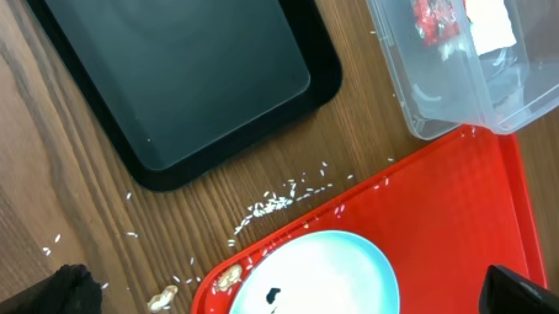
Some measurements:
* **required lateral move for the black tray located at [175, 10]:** left
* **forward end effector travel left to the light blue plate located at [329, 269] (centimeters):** 22.3
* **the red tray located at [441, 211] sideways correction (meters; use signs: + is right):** 0.170
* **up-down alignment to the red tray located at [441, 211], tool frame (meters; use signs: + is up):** -0.192
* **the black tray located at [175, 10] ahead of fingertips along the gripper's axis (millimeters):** 260
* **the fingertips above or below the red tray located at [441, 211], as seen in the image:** below
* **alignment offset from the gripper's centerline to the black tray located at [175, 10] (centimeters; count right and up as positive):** (-9.1, 2.9)
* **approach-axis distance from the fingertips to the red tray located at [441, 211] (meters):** 0.299
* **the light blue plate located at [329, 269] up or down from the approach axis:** down
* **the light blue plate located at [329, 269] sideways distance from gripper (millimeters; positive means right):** 39
